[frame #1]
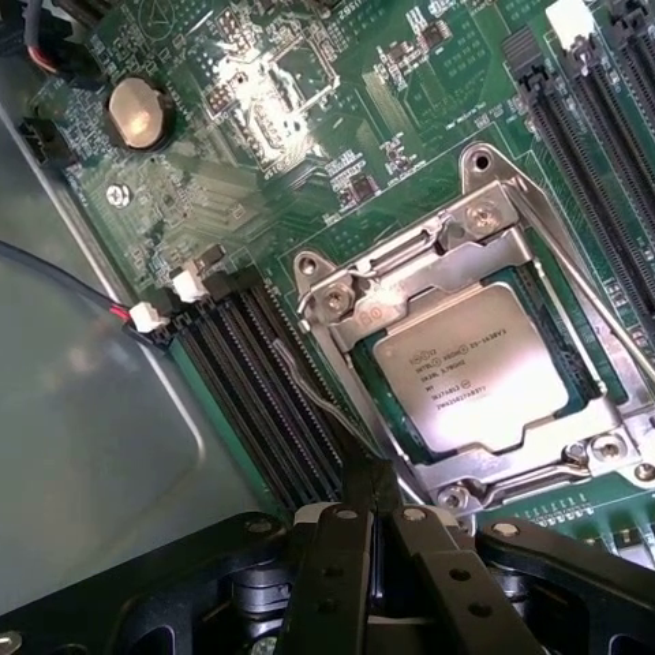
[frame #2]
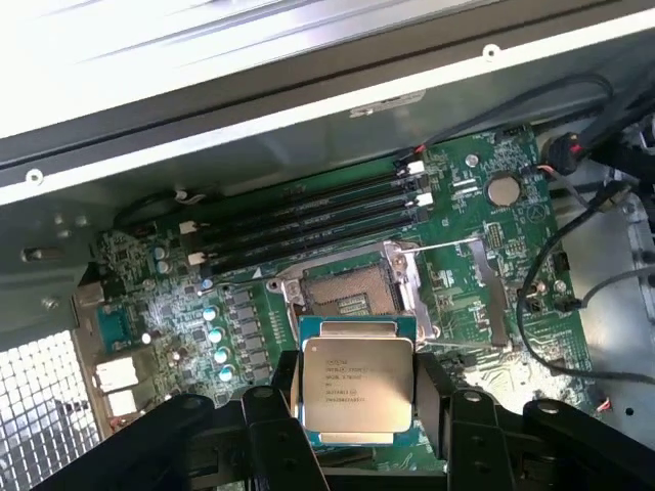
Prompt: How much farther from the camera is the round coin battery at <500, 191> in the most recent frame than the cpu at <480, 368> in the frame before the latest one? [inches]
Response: 4.5 inches

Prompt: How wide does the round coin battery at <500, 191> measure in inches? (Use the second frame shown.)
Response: around 0.9 inches

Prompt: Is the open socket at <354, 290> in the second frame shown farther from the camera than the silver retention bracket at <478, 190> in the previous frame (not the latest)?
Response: yep

